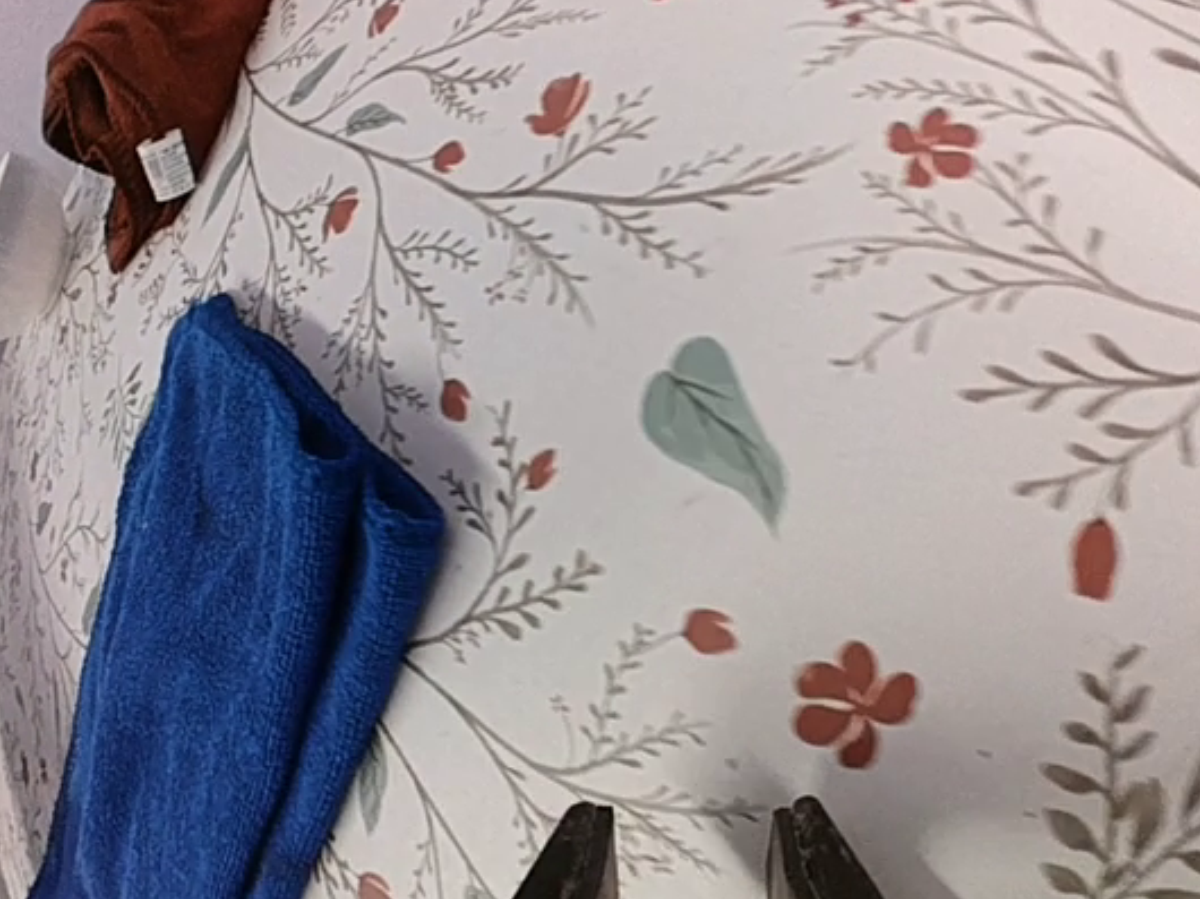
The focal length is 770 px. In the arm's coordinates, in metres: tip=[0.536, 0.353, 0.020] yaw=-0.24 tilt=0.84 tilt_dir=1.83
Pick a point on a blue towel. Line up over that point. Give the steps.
Blue towel: at (275, 560)
Where the gripper would land: (723, 817)
Gap right in the picture ~ -0.095 m
Gap up in the picture ~ 0.042 m
Picture right, in the arm's axes = (cos(yaw), sin(yaw)) = (cos(-0.24), sin(-0.24)) = (0.971, -0.238)
Picture up, in the arm's axes = (-sin(yaw), cos(yaw)) = (0.238, 0.971)
Move = gap right * picture right + gap up * picture up = -0.095 * (0.971, -0.238) + 0.042 * (0.238, 0.971) = (-0.082, 0.063) m
New position = tip + move = (0.536, 0.353) + (-0.082, 0.063) = (0.454, 0.416) m
Length of the move = sqrt((-0.082)**2 + 0.063**2) = 0.103 m
Lined up before moving (within 0.02 m)? 0.103 >= 0.02, so no
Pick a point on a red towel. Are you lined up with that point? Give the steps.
Red towel: at (148, 62)
Where the gripper would land: (723, 817)
Gap right in the picture ~ -0.218 m
Gap up in the picture ~ 0.234 m
Picture right, in the arm's axes = (cos(yaw), sin(yaw)) = (cos(-0.24), sin(-0.24)) = (0.971, -0.238)
Picture up, in the arm's axes = (-sin(yaw), cos(yaw)) = (0.238, 0.971)
Move = gap right * picture right + gap up * picture up = -0.218 * (0.971, -0.238) + 0.234 * (0.238, 0.971) = (-0.156, 0.279) m
New position = tip + move = (0.536, 0.353) + (-0.156, 0.279) = (0.380, 0.632) m
Length of the move = sqrt((-0.156)**2 + 0.279**2) = 0.320 m
Lined up (within 0.02 m)? 0.320 >= 0.02, so no
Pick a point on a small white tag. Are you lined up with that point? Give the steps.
Small white tag: at (164, 157)
Where the gripper would land: (723, 817)
Gap right in the picture ~ -0.211 m
Gap up in the picture ~ 0.192 m
Picture right, in the arm's axes = (cos(yaw), sin(yaw)) = (cos(-0.24), sin(-0.24)) = (0.971, -0.238)
Picture up, in the arm's axes = (-sin(yaw), cos(yaw)) = (0.238, 0.971)
Move = gap right * picture right + gap up * picture up = -0.211 * (0.971, -0.238) + 0.192 * (0.238, 0.971) = (-0.159, 0.237) m
New position = tip + move = (0.536, 0.353) + (-0.159, 0.237) = (0.377, 0.590) m
Length of the move = sqrt((-0.159)**2 + 0.237**2) = 0.285 m
Lined up (within 0.02 m)? 0.285 >= 0.02, so no
